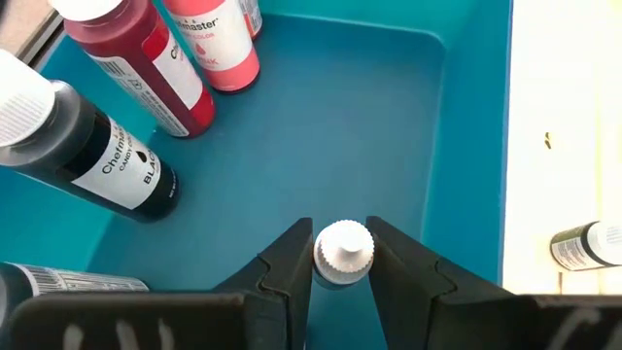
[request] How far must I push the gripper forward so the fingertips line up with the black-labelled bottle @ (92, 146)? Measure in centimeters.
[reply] Approx. 1.6cm.
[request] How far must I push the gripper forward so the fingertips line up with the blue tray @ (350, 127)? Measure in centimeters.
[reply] Approx. 8.9cm.
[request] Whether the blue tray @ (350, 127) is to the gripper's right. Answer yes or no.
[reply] yes
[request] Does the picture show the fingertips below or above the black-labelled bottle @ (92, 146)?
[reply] The fingertips appear below the black-labelled bottle @ (92, 146) in the picture.
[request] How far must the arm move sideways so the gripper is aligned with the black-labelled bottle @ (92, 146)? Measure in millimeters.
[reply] Roughly 92mm left for the black-labelled bottle @ (92, 146).
